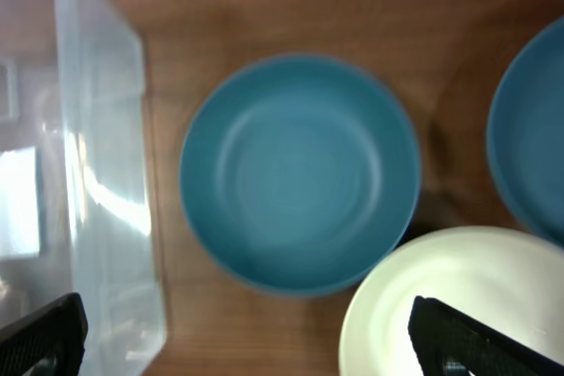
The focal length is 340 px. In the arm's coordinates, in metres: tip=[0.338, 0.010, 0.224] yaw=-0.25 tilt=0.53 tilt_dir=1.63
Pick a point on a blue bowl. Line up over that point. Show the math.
Blue bowl: pixel (299, 161)
Going straight down, the gripper lands at: (300, 239)
Gap right in the image ≈ -0.001 m
Gap up in the image ≈ 0.075 m
Image right, in the arm's axes = (cos(yaw), sin(yaw)) = (cos(-0.25), sin(-0.25)) = (0.969, -0.247)
Image up, in the arm's axes = (-sin(yaw), cos(yaw)) = (0.247, 0.969)
Move = gap right × image right + gap up × image up = -0.001 × (0.969, -0.247) + 0.075 × (0.247, 0.969) = (0.018, 0.073) m
Goal = tip + move = (0.338, 0.010) + (0.018, 0.073) = (0.356, 0.083) m
Length of the move = √(0.018² + 0.073²) = 0.075 m
Lined up before the move (within 0.02 m)? 0.075 ≥ 0.02, so no
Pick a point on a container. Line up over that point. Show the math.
Container: pixel (37, 217)
Going straight down, the gripper lands at: (300, 239)
Gap right in the image ≈ -0.299 m
Gap up in the image ≈ 0.020 m
Image right, in the arm's axes = (cos(yaw), sin(yaw)) = (cos(-0.25), sin(-0.25)) = (0.969, -0.247)
Image up, in the arm's axes = (-sin(yaw), cos(yaw)) = (0.247, 0.969)
Move = gap right × image right + gap up × image up = -0.299 × (0.969, -0.247) + 0.020 × (0.247, 0.969) = (-0.285, 0.093) m
Goal = tip + move = (0.338, 0.010) + (-0.285, 0.093) = (0.053, 0.103) m
Length of the move = √((-0.285)² + 0.093²) = 0.300 m
Lined up before the move (within 0.02 m)? 0.300 ≥ 0.02, so no
